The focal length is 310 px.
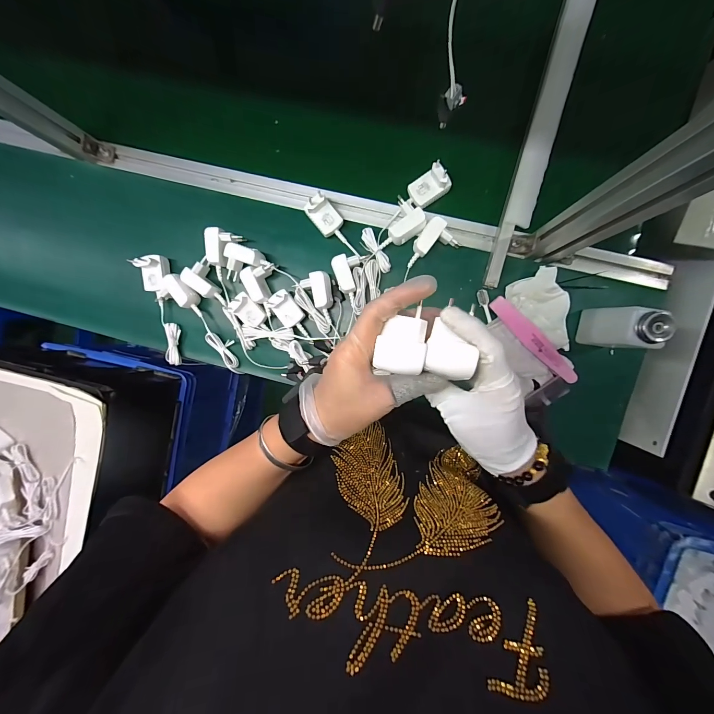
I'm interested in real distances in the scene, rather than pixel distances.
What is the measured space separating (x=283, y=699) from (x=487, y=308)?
51.1cm

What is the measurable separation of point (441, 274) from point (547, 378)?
23.9 centimetres

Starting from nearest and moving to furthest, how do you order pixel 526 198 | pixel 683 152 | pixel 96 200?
pixel 683 152, pixel 526 198, pixel 96 200

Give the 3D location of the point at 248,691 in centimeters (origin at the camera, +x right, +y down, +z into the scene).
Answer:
(-8.1, 24.8, 23.1)

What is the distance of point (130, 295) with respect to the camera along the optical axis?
0.645 m

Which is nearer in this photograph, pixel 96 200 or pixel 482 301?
pixel 482 301

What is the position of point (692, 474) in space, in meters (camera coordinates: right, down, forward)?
(0.510, 0.179, 0.473)

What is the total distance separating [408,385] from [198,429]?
0.981m

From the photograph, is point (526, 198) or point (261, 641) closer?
point (261, 641)

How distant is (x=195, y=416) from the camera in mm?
1022

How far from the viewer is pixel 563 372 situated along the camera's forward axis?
19.39 inches

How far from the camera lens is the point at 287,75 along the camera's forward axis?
800mm

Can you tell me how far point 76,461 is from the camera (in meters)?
0.568

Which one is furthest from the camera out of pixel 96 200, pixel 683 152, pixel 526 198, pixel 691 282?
pixel 96 200

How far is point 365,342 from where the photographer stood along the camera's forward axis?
0.236 metres

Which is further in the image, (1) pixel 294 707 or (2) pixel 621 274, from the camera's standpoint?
(2) pixel 621 274

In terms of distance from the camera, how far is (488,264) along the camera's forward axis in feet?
1.662

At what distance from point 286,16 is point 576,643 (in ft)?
3.894

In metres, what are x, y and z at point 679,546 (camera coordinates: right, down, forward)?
(0.436, 0.256, 0.422)

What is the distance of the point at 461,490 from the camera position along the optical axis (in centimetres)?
27.2

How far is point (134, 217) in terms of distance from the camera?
2.026 ft

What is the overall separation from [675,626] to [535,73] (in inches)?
26.51

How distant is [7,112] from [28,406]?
48.1 centimetres
